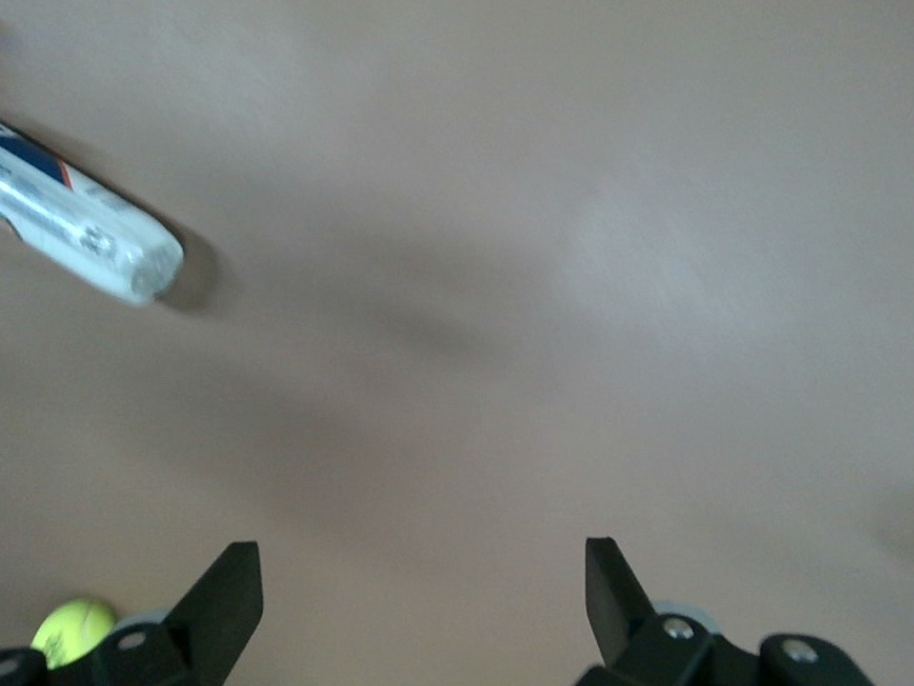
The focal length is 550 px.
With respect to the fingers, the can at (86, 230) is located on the left.
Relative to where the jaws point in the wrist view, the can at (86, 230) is 11.9 cm up.
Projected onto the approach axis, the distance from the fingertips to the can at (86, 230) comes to 30.2 cm.
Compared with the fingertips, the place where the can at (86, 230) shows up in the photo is higher.
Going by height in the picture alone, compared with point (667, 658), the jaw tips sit higher.
